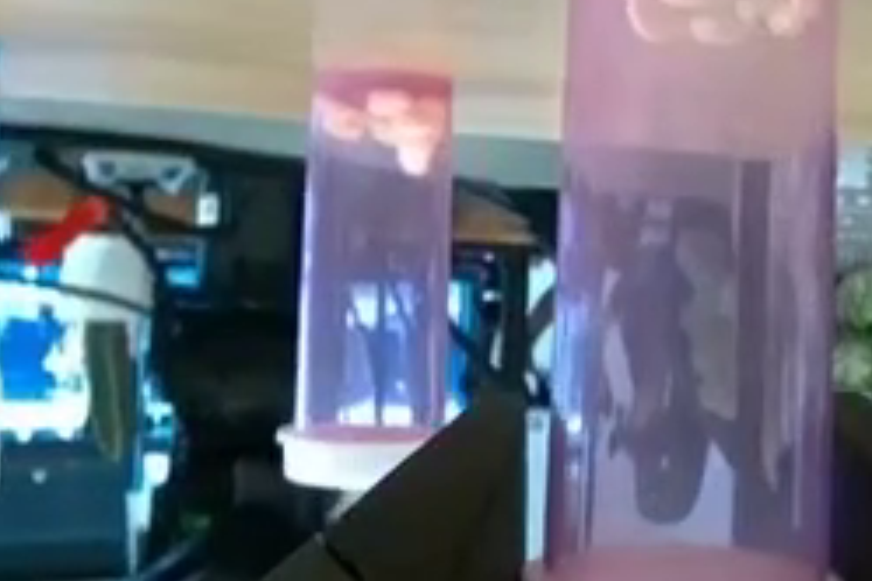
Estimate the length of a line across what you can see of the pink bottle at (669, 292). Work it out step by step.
Physical size ≈ 2.2 cm
Endpoints: (558, 292), (831, 292)
Apparent size = 831 - 558 = 273 px
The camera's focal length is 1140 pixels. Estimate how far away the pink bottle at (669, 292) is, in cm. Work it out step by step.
Depth = focal length * physical size / apparent size = 1140 * 2.2 / 273 = 9.2 cm
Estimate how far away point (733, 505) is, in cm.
8.8
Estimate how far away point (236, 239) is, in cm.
55.1
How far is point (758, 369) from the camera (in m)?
0.089
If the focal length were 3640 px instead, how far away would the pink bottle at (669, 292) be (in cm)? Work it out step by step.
Depth = focal length * physical size / apparent size = 3640 * 2.2 / 273 = 29.3 cm
